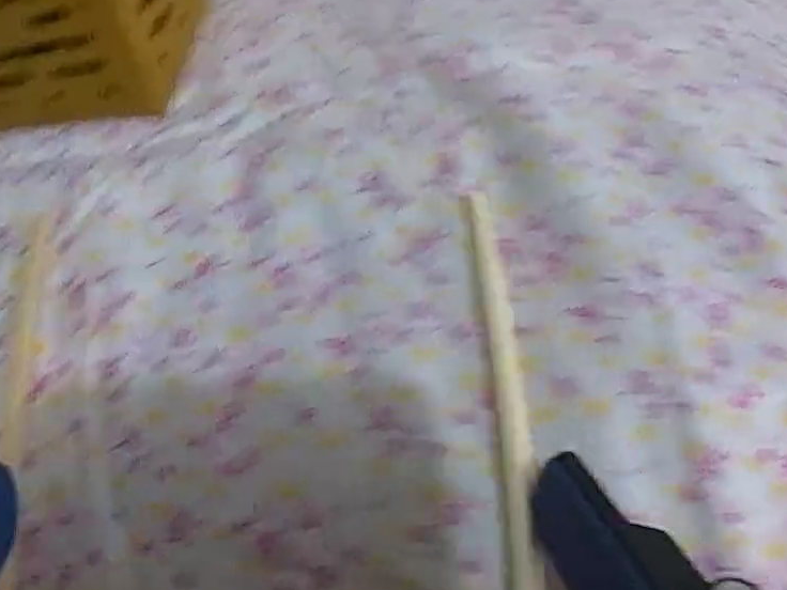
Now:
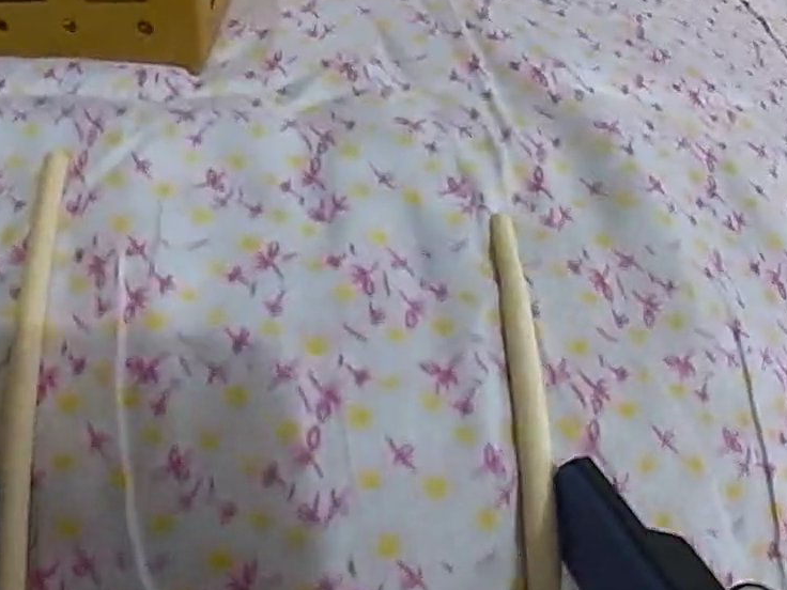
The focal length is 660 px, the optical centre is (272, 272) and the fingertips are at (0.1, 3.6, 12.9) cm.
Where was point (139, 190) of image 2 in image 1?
[108, 228]
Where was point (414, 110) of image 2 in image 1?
[335, 121]
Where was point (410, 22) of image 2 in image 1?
[340, 40]
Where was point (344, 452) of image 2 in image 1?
[257, 419]
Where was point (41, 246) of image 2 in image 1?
[30, 284]
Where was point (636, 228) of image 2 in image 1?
[543, 190]
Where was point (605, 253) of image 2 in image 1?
[515, 220]
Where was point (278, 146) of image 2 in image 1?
[216, 175]
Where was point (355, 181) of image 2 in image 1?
[278, 193]
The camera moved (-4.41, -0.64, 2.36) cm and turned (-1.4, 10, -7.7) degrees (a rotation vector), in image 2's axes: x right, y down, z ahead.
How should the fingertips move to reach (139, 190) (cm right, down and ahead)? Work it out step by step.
In image 1: (108, 228)
Lens distortion: small
Without the rotation = (108, 228) rotated by (1.4, -10, 7.7) degrees = (-12, 178)
Shift in x = -12 - 139 = -151 px
Pixels from centre = -12 - 272 = -284 px
Depth = (focal length * move right - pixels from centre * move ahead) / shift = (660 * (-4.41) - (-284) * 2.36) / (-151) = (-2910.6 - (-670.24)) / (-151) = -2240.36 / (-151) = 14.8 cm
Right of the camera = (x - centre x) * depth / focal length = (139 - 272) * 14.8 / 660 = -3.0 cm
Down from the camera = (y - centre y) * depth / focal length = (190 - 272) * 14.8 / 660 = -1.8 cm
From the fingertips = (right, down, depth) - fingertips = (-3.0, -1.8, 14.8) - (0.1, 3.6, 12.9) = (-3.1, -5.4, 1.9) cm
Would the fingertips close on that exact spot? no
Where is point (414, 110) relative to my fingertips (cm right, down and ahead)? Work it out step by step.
In image 1: (335, 121)
Lens distortion: small
Without the rotation = (335, 121) rotated by (1.4, -10, 7.7) degrees = (241, 107)
Shift in x = 241 - 414 = -173 px
Pixels from centre = 241 - 272 = -31 px
Depth = (focal length * move right - pixels from centre * move ahead) / shift = (660 * (-4.41) - (-31) * 2.36) / (-173) = (-2910.6 - (-73.16)) / (-173) = -2837.44 / (-173) = 16.4 cm
Right of the camera ~ 3.7 cm
Down from the camera ~ -4.2 cm
From the fingertips = (right, down, depth) - fingertips = (3.7, -4.2, 16.4) - (0.1, 3.6, 12.9) = (3.6, -7.8, 3.5) cm
Would the fingertips close on that exact spot? no
